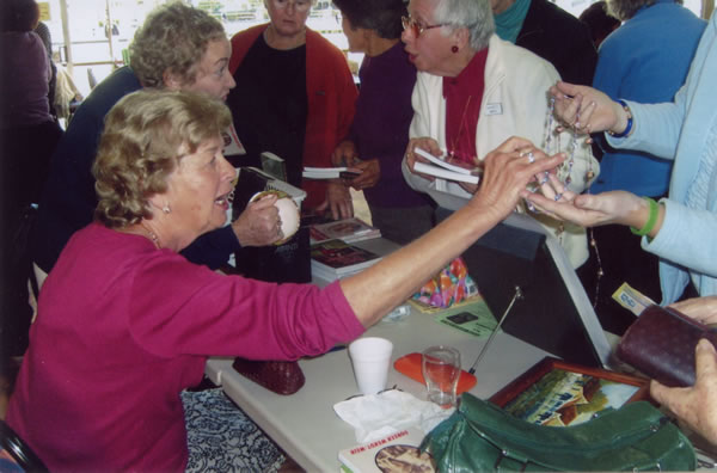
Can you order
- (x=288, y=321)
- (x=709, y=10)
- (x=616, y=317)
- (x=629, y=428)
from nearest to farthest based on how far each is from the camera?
(x=629, y=428), (x=288, y=321), (x=616, y=317), (x=709, y=10)

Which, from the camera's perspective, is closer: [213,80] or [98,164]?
[98,164]

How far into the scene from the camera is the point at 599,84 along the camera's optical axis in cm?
275

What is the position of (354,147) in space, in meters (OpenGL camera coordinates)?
(-0.02, 0.47, -3.23)

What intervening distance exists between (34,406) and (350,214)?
6.57 ft

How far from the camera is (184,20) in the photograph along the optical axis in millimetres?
2135

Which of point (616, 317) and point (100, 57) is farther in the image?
point (100, 57)

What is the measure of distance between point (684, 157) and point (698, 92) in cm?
17

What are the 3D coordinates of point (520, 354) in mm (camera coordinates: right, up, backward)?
(438, -318, -1667)

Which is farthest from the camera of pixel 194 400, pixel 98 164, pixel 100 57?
pixel 100 57

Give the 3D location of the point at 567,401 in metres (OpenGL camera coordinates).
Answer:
(0.46, -0.36, -1.35)

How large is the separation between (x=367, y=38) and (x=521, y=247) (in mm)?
1759

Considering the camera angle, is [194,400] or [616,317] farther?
[616,317]

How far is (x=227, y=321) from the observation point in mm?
1205

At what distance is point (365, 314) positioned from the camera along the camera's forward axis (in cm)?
124

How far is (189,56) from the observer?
84.0 inches

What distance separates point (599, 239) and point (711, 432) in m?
1.70

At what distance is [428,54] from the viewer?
2.31m

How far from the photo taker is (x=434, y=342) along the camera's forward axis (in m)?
1.76

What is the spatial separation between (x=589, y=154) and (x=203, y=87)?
4.49ft

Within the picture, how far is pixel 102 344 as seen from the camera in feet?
4.16

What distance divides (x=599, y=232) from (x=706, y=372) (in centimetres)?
168

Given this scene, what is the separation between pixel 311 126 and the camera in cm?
342
